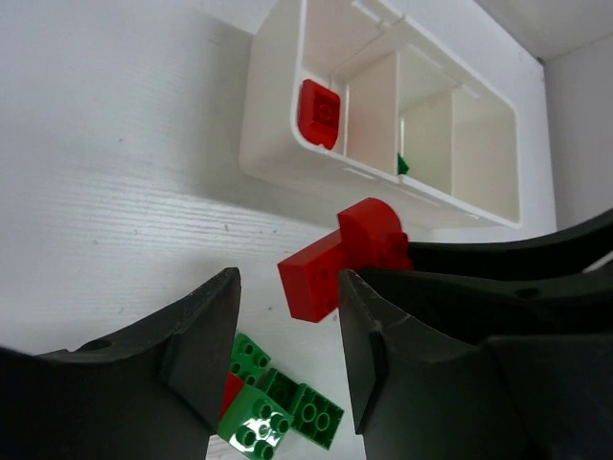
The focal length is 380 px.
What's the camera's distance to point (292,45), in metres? 0.231 metres.
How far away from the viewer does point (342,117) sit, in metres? Its depth is about 0.367 metres.
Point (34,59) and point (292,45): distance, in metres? Best guess: 0.153 metres.
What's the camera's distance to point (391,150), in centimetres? That's 31.1 centimetres.
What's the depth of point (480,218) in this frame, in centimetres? 34.9 centimetres or so.
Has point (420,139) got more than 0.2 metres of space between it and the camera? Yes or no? yes
